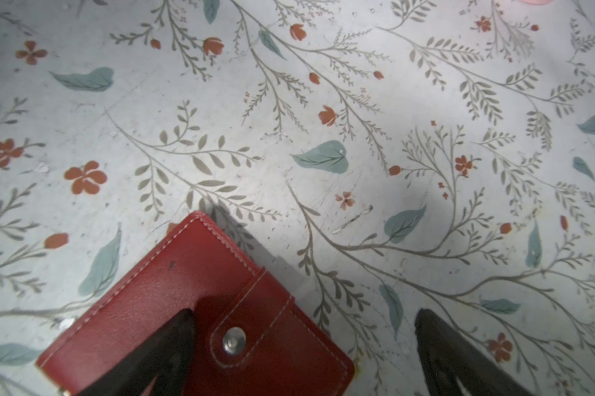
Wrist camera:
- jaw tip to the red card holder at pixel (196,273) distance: 0.051 metres
